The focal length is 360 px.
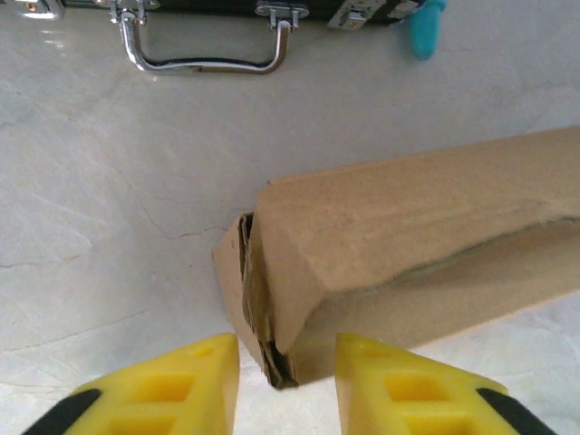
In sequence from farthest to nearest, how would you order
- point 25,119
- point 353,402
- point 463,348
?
1. point 463,348
2. point 25,119
3. point 353,402

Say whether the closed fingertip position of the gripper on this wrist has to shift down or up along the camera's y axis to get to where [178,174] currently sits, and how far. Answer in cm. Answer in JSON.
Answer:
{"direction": "up", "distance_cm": 6.5}

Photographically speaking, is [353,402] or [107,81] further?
[107,81]

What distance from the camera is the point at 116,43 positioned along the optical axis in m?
0.23

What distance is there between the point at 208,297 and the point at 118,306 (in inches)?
2.35

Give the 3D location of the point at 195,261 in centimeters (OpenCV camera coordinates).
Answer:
(-6.3, 3.0, 24.9)

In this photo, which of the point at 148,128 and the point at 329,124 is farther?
the point at 329,124

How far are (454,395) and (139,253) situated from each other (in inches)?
8.59

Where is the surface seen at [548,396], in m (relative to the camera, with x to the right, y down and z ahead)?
(0.257, 0.173, 0.343)

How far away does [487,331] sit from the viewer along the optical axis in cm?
32.0

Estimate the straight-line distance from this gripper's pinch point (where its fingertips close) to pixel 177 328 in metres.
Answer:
0.18

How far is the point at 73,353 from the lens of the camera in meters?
0.23

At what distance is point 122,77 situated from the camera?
9.14 inches

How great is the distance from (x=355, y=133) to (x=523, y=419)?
24.4 centimetres

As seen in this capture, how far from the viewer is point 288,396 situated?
10.68 inches

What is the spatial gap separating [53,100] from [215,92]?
0.334 feet

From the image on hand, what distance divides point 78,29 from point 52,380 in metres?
0.23

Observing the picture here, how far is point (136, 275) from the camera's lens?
0.24 meters

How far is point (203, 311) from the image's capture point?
0.825 feet

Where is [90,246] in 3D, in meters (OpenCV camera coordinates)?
(-0.127, 0.018, 0.230)

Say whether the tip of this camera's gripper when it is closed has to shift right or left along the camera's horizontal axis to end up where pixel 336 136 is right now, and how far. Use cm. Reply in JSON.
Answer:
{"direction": "right", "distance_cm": 3.9}

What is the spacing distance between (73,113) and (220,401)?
222 mm

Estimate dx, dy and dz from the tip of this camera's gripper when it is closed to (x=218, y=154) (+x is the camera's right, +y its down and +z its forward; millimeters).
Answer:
(-47, -80, 158)

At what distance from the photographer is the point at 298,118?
10.45 inches

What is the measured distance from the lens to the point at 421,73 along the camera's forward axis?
293 mm

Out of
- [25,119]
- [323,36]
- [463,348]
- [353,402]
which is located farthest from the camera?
[463,348]

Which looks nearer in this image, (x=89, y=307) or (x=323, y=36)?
(x=89, y=307)
